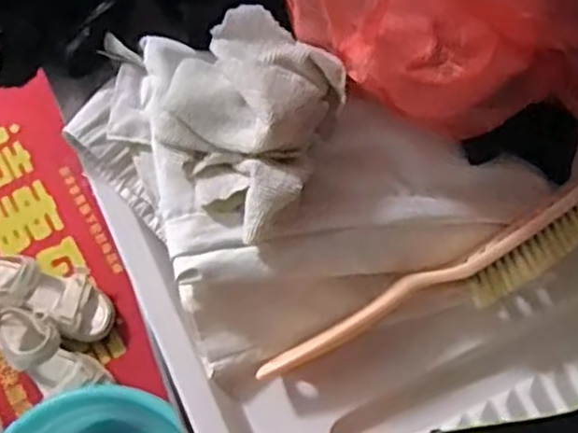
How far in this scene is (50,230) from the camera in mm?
1444

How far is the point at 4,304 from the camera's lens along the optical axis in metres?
1.292

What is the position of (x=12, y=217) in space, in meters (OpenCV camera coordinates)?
(-0.529, 0.003, 1.439)

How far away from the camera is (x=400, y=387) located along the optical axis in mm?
443

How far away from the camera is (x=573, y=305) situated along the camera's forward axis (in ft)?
1.513

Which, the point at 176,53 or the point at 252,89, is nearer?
the point at 252,89

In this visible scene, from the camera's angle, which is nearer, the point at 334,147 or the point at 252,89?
the point at 252,89

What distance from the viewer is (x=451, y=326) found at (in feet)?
1.475

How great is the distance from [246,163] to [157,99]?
2.87 inches

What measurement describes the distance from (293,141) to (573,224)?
173 millimetres

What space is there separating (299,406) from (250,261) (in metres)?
0.093

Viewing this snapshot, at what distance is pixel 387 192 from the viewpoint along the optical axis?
1.404 ft

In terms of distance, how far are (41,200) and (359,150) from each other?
3.698ft

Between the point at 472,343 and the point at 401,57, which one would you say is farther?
the point at 472,343

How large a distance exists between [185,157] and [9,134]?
118.9 cm

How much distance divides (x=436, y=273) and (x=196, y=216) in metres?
0.142

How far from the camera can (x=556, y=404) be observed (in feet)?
1.450

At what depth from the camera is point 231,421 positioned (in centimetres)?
42.3

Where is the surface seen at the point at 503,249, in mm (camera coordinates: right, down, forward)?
(124, 19, 421)

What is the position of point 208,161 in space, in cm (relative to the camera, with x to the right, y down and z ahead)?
(-4.6, -3.1, 42.1)

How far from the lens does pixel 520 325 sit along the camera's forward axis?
0.450 meters
